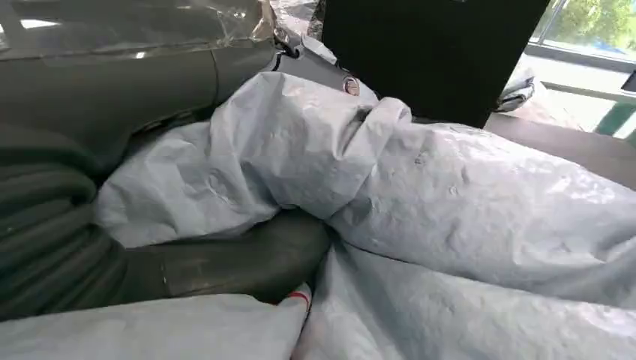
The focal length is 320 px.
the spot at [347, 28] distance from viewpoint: 24.3 centimeters
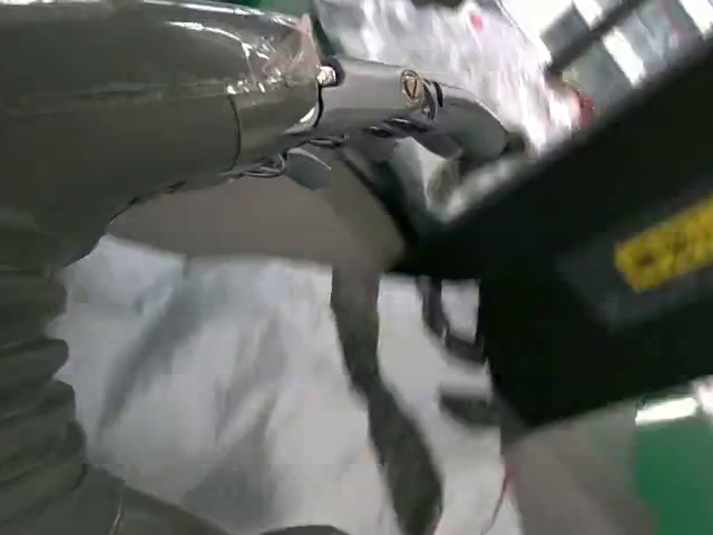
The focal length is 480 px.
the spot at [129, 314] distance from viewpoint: 18.3 centimeters
